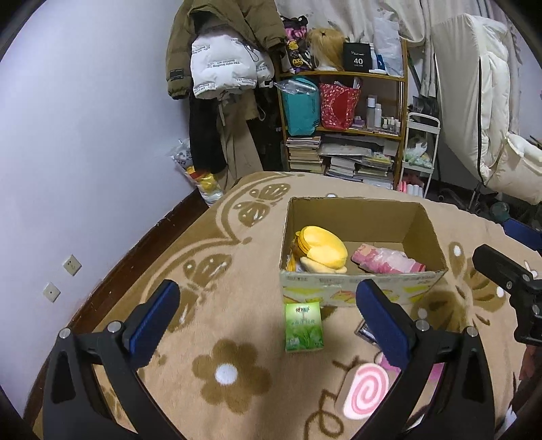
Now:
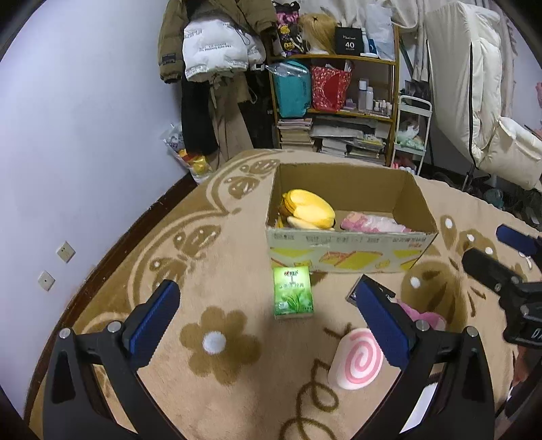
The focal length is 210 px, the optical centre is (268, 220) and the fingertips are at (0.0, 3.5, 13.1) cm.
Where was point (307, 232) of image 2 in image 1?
[321, 275]
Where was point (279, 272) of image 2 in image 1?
[291, 308]
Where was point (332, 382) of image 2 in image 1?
[338, 412]
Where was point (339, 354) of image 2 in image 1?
[346, 386]
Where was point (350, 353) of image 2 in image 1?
[357, 386]
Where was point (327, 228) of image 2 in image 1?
[339, 269]
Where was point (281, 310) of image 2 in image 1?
[292, 345]
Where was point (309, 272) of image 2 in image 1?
[319, 307]
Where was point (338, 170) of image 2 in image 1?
[351, 204]
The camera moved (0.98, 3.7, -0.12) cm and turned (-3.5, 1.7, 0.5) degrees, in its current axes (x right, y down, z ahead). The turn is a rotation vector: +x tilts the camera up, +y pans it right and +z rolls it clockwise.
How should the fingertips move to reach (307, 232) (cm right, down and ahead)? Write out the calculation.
In image 1: (321, 275)
Lens distortion: too large to triangulate
Depth by eye ~ 24.5 cm
Right of the camera = (x - centre x) * depth / focal length = (307 - 268) * 24.5 / 210 = 4.5 cm
Down from the camera = (y - centre y) * depth / focal length = (232 - 220) * 24.5 / 210 = 1.4 cm
From the fingertips = (right, down, depth) - fingertips = (4.5, 1.4, 24.5) - (0.0, 3.5, 13.1) = (4.5, -2.1, 11.4) cm
Between the fingers? no
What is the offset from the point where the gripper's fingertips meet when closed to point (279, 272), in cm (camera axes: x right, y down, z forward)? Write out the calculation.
In image 1: (291, 308)
Lens distortion: too large to triangulate
Depth by eye ~ 30.1 cm
Right of the camera ~ 1.7 cm
Down from the camera ~ 7.6 cm
From the fingertips = (right, down, depth) - fingertips = (1.7, 7.6, 30.1) - (0.0, 3.5, 13.1) = (1.7, 4.1, 17.0) cm
Between the fingers? no
